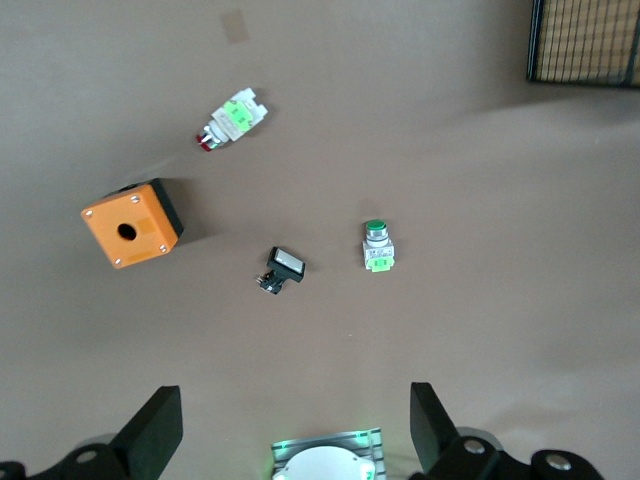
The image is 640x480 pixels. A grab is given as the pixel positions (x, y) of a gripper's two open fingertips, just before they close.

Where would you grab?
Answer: [[257, 247], [308, 281]]

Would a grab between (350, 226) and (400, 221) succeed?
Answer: Yes

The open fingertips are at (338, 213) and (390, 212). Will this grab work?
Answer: No

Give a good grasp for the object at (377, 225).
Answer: [[355, 245], [398, 240]]

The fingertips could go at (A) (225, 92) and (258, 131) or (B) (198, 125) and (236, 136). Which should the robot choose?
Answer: A

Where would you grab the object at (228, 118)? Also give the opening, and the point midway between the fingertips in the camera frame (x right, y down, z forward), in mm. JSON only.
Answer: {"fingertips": [[214, 99], [247, 142]], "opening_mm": 58, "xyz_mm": [-105, -141, 443]}

